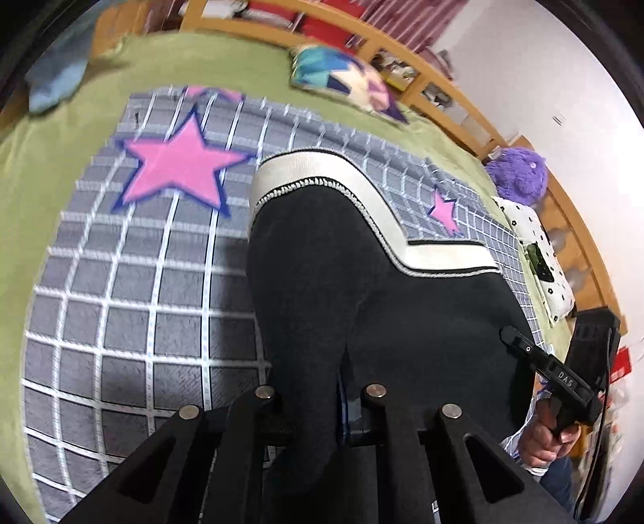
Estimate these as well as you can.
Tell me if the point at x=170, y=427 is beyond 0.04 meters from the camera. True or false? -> true
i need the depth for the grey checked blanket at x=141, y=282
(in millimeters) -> Around 162 millimeters.
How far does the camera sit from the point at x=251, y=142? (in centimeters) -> Around 29.5 centimeters.
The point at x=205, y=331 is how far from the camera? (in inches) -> I'd say 6.8 inches.
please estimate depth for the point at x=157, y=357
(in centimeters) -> Somewhere near 14.5 centimeters.
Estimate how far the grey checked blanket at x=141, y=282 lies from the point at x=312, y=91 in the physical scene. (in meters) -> Straight line: 0.584 meters.
